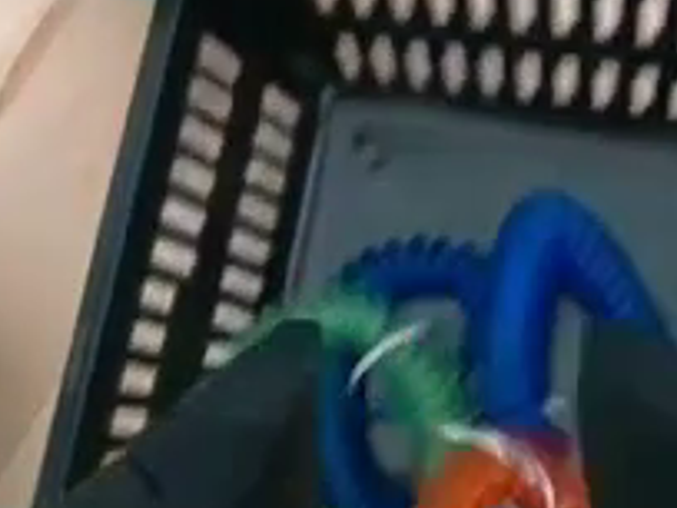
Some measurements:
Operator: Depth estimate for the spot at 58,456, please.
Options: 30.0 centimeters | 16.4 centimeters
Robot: 16.4 centimeters
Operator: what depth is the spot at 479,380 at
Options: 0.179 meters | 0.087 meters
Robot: 0.179 meters
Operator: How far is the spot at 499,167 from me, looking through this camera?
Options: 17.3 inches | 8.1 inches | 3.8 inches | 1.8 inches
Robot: 8.1 inches
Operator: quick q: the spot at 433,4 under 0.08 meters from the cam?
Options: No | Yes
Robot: No
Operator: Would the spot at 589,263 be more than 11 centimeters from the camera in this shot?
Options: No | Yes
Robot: Yes
